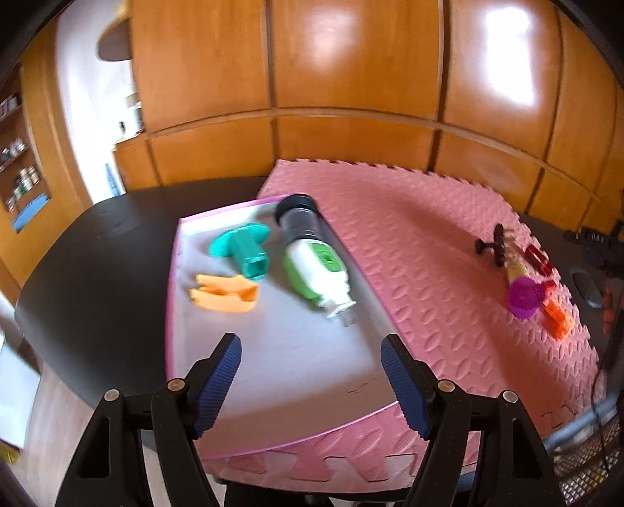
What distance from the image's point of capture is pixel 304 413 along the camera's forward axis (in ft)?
0.53

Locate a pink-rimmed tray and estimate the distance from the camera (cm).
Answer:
(273, 390), 17.5 cm

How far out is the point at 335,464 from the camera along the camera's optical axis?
0.439ft

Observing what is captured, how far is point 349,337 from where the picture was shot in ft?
0.69

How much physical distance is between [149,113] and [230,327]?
2.097 ft

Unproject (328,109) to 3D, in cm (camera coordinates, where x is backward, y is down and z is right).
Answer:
(-43.5, -35.8, 4.0)

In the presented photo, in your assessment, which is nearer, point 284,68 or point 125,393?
point 125,393

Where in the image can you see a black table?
[98, 265]

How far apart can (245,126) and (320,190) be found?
0.882 feet

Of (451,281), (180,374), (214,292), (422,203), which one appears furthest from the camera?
(422,203)

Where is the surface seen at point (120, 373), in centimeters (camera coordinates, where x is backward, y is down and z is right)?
(-19.9, 12.0, -22.5)

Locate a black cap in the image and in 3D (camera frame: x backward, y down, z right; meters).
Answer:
(296, 205), at (-0.275, -0.079, -0.016)

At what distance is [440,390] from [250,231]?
24.9cm

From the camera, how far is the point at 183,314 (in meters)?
0.22

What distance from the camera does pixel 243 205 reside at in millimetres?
319

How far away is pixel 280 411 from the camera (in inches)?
6.39

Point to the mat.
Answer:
[429, 254]

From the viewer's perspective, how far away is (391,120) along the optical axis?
0.43 metres

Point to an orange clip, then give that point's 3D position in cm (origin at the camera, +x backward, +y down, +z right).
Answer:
[224, 298], at (-21.1, 2.4, -7.8)

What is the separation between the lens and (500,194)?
0.49 metres

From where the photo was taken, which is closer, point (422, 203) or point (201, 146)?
point (422, 203)

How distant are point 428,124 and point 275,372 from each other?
566 millimetres
